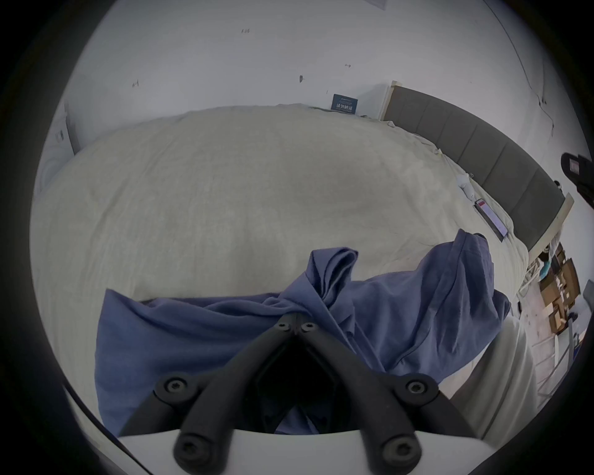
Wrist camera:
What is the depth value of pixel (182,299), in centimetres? Close to 12.3 centimetres.
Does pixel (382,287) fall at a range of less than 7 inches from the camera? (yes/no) yes
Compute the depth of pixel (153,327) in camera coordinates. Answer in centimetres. It's about 9.6 centimetres away.
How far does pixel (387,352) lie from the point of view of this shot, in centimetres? Roughly 11.3 centimetres from the viewpoint.
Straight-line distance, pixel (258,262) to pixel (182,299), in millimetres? It's about 77 millimetres.
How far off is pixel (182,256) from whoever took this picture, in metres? Pixel (182,256) sits about 0.147 metres away.
